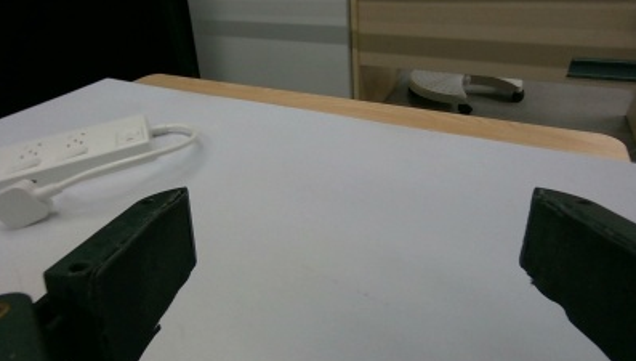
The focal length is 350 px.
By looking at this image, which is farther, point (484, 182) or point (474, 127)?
point (474, 127)

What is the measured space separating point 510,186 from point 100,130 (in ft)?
1.46

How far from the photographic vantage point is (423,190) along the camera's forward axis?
30.8 cm

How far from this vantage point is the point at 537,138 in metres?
0.39

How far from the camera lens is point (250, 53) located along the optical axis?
1.63 meters

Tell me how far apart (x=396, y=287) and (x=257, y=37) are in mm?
1565

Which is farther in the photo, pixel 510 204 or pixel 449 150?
pixel 449 150

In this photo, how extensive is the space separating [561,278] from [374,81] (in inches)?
66.42

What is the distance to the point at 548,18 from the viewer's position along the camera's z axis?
42.55 inches

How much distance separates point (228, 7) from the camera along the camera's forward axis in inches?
61.23

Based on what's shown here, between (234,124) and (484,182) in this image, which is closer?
(484,182)

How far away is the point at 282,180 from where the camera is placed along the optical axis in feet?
1.12

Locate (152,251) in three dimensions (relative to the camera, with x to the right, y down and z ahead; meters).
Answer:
(-0.035, 0.015, 0.075)

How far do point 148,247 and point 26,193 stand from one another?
313 millimetres

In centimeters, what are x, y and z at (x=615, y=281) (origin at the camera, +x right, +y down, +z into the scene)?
(5.7, 1.9, 6.6)

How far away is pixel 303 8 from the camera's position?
1426mm

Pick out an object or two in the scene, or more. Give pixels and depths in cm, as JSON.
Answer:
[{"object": "plug", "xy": [18, 202], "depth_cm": 30.3}, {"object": "strip", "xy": [64, 150], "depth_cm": 38.0}]

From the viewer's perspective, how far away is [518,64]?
119.2cm
